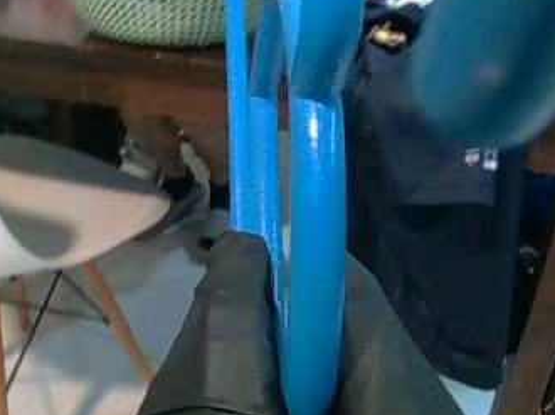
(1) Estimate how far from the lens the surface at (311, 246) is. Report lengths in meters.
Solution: 0.067 m
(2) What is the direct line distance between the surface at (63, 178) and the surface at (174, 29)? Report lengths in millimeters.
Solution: 390 mm
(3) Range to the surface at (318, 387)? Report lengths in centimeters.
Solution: 6.8 cm
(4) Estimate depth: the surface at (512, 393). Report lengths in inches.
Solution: 31.4 in
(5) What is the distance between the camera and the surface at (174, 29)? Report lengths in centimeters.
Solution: 70.6 cm
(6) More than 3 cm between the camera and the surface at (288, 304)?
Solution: yes
